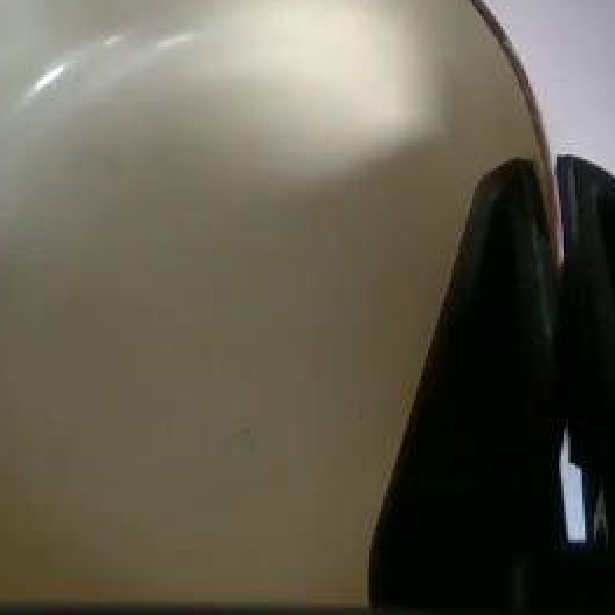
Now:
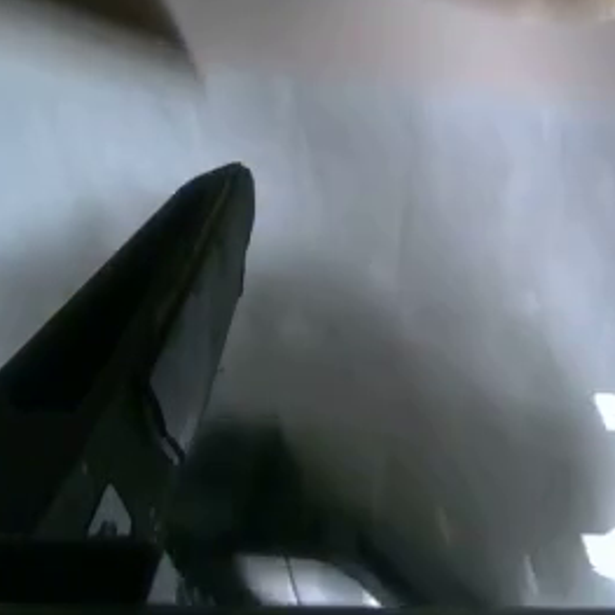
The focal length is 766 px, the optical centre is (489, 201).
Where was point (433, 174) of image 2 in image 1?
hidden
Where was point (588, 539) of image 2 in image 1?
out of view
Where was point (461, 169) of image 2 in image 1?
hidden
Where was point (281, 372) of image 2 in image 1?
out of view
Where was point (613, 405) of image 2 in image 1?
out of view
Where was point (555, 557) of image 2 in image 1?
out of view
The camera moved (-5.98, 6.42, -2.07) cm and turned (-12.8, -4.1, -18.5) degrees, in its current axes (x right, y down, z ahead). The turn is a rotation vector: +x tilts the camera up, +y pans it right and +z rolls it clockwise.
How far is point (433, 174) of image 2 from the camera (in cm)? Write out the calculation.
In image 1: hidden, so can't triangulate
Estimated depth ≈ 61.1 cm
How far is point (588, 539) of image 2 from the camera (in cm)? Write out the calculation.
In image 1: out of view, so can't triangulate
Estimated depth ≈ 64.4 cm
